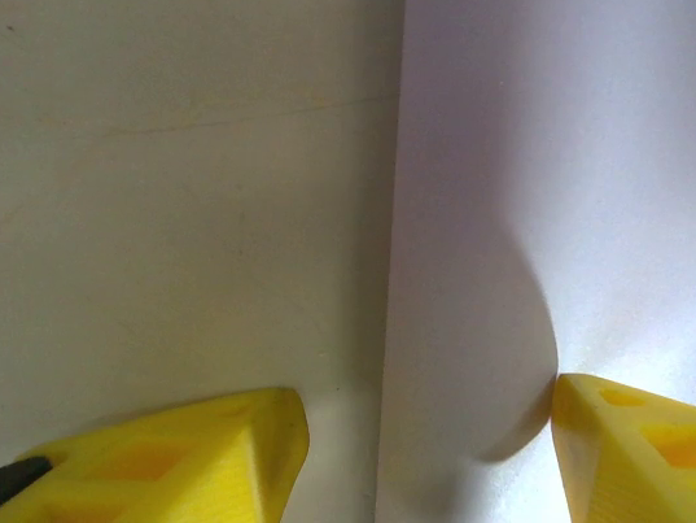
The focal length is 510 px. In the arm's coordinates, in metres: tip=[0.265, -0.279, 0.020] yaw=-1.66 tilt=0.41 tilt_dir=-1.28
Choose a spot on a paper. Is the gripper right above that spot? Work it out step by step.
Paper: at (598, 46)
Spot straight below the gripper: (407, 386)
Offset right in the image ≈ 0.036 m
Offset up in the image ≈ 0.061 m
Image right, in the arm's axes = (cos(yaw), sin(yaw)) = (cos(-1.66), sin(-1.66)) = (-0.089, -0.996)
Image up, in the arm's axes = (-sin(yaw), cos(yaw)) = (0.996, -0.089)
Move = offset right × image right + offset up × image up = 0.036 × (-0.089, -0.996) + 0.061 × (0.996, -0.089) = (0.058, -0.041) m
Target = tip + move = (0.265, -0.279) + (0.058, -0.041) = (0.323, -0.320) m
Length of the move = √(0.058² + (-0.041)²) = 0.071 m
Lined up (within 0.02 m)? 0.071 ≥ 0.02, so no
